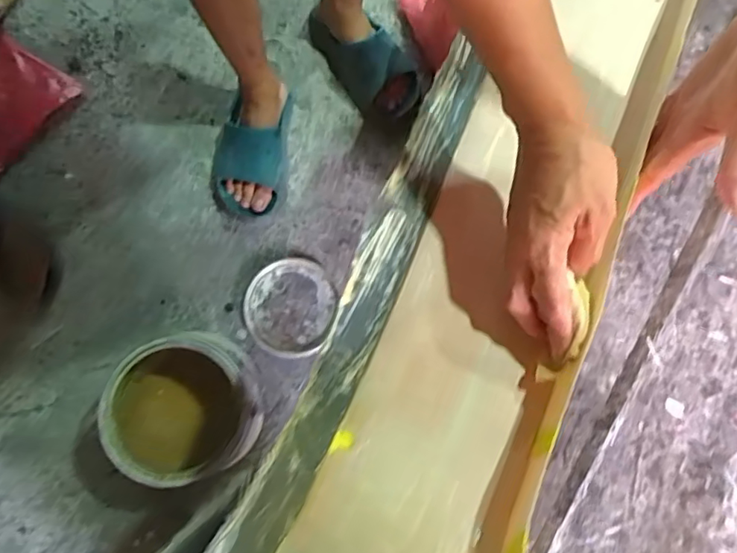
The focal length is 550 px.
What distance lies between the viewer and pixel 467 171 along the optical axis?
1.520ft

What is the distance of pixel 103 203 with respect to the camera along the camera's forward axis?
2.763 ft

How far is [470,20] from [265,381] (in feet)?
2.00

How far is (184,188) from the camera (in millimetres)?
865

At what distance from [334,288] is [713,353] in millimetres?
598

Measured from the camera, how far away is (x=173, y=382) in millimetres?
726

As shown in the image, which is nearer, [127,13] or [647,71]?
[647,71]

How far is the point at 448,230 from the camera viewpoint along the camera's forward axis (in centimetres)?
44.6

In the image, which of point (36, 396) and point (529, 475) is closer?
point (529, 475)

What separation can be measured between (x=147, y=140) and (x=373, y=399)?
66.7cm

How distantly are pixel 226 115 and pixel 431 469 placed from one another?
707 mm

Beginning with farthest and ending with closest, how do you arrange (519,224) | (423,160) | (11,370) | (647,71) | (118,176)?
(118,176) → (11,370) → (647,71) → (423,160) → (519,224)

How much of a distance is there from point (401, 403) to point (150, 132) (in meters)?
0.69

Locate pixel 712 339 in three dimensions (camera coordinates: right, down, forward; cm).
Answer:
(53.7, 9.9, 89.7)

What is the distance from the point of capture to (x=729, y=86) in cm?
37.0

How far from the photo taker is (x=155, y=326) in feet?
2.64

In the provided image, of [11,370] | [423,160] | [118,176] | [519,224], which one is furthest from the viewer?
[118,176]

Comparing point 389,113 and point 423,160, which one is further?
point 389,113

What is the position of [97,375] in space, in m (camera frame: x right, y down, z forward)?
(-0.389, 0.142, 0.776)

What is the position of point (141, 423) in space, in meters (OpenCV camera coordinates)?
(-0.288, 0.186, 0.687)

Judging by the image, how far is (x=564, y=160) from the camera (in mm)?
342

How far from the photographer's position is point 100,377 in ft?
2.55

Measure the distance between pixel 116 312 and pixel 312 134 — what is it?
1.378ft
